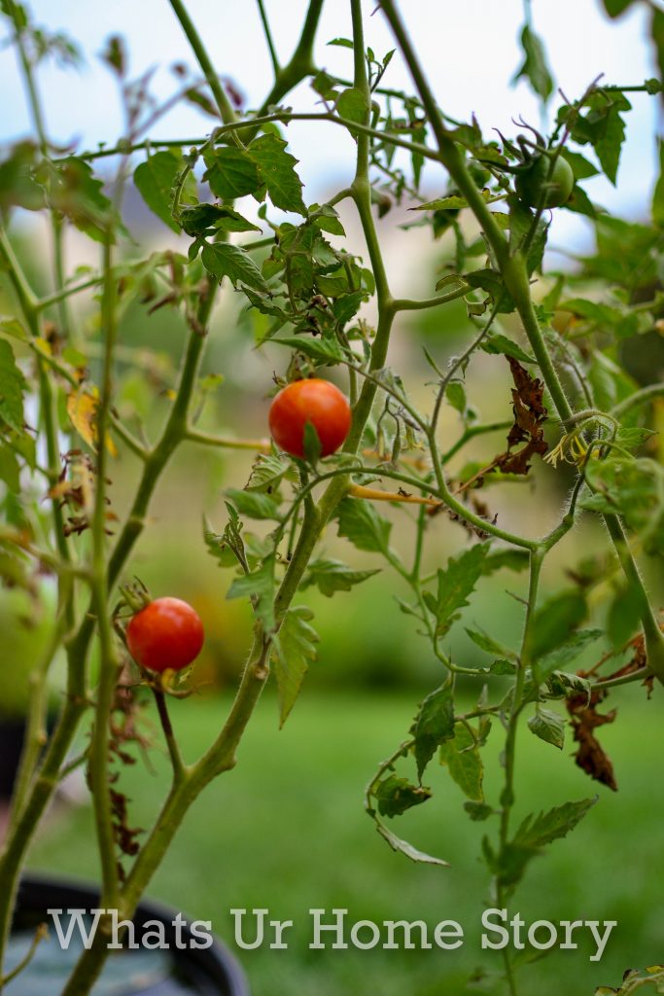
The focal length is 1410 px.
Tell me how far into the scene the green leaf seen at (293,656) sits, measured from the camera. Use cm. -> Looks like 49.7 centimetres.
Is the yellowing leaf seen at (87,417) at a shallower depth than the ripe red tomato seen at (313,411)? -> No
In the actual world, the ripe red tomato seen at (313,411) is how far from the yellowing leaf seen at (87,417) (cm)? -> Roughly 15.5 centimetres in a straight line.
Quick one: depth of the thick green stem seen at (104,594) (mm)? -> Around 453 millimetres.
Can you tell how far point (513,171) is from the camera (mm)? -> Point (513,171) sits about 457 millimetres away.
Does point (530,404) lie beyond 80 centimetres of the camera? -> No
